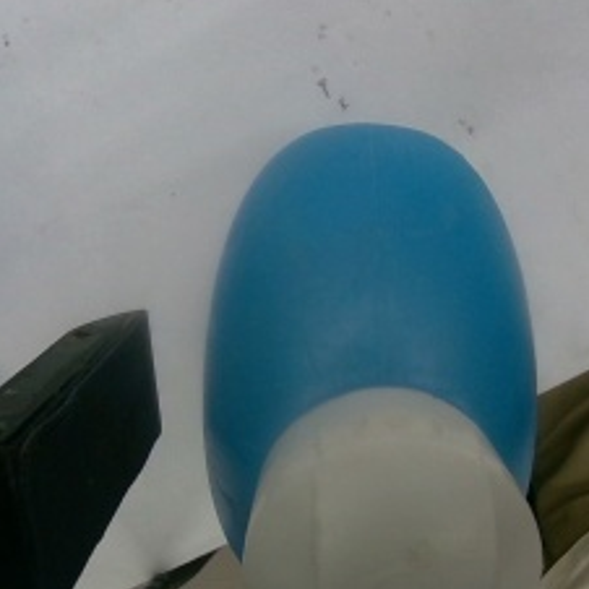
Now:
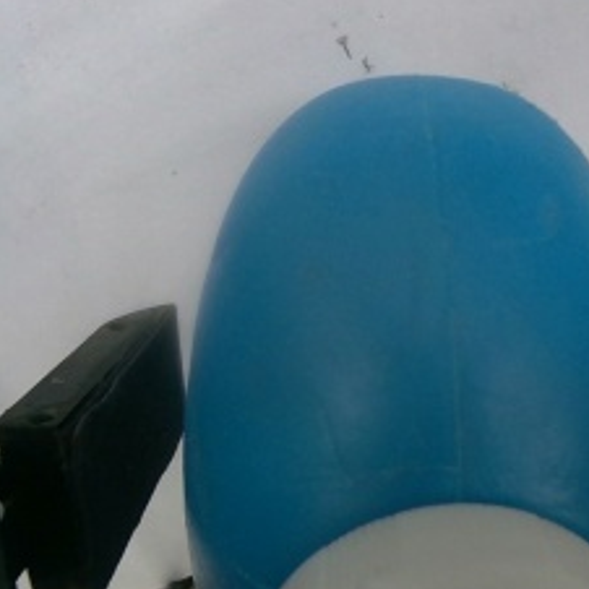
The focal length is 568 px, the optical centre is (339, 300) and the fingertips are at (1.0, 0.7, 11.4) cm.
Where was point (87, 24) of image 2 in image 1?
[99, 65]
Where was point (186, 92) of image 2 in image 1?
[186, 125]
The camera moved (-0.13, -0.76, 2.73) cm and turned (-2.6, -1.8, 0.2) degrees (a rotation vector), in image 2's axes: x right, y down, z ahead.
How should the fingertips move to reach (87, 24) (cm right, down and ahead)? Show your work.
Match in image 1: (99, 65)
Lens distortion: small
Corrected for the turn = (99, 65) rotated by (2.6, 1.8, -0.2) degrees = (114, 38)
Shift in x = 114 - 87 = 27 px
Pixels from centre = 114 - 339 = -225 px
Depth = (focal length × move right - pixels from centre × move ahead) / shift = (568 × (-0.13) - (-225) × 2.73) / 27 = (-73.84 - (-614.25)) / 27 = 540.41 / 27 = 20.0 cm
Right of the camera ≈ -9.0 cm
Down from the camera ≈ -9.8 cm
From the fingertips = (right, down, depth) - fingertips = (-9.0, -9.8, 20.0) - (1.0, 0.7, 11.4) = (-10.0, -10.5, 8.6) cm
Is that point where the fingertips would close? no
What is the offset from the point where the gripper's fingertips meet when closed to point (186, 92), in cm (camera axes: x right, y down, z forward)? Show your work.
Match in image 1: (186, 125)
Lens distortion: small
Corrected for the turn = (186, 125) rotated by (2.6, 1.8, -0.2) degrees = (202, 98)
Shift in x = 202 - 186 = 16 px
Pixels from centre = 202 - 339 = -137 px
Depth = (focal length × move right - pixels from centre × move ahead) / shift = (568 × (-0.13) - (-137) × 2.73) / 16 = (-73.84 - (-374.01)) / 16 = 300.17 / 16 = 18.8 cm
Right of the camera = (x - centre x) × depth / focal length = (186 - 339) × 18.8 / 568 = -5.1 cm
Down from the camera = (y - centre y) × depth / focal length = (92 - 300) × 18.8 / 568 = -6.9 cm
From the fingertips = (right, down, depth) - fingertips = (-5.1, -6.9, 18.8) - (1.0, 0.7, 11.4) = (-6.1, -7.6, 7.4) cm
Is that point where the fingertips would close? no
